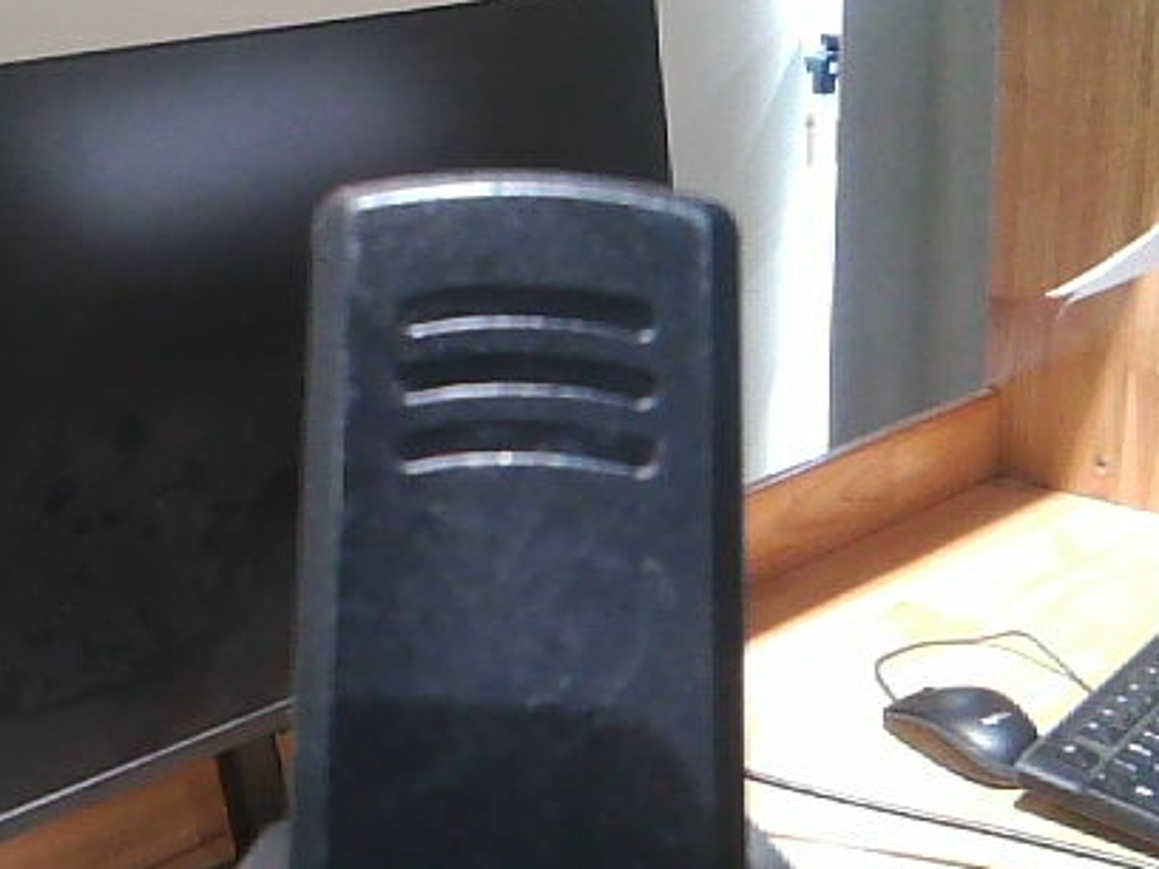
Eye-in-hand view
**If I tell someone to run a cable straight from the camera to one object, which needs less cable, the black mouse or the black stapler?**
the black stapler

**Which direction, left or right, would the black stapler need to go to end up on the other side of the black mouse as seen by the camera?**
right

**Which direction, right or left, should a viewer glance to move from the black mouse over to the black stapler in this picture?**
left

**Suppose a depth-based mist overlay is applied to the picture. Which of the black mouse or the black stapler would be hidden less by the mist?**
the black stapler

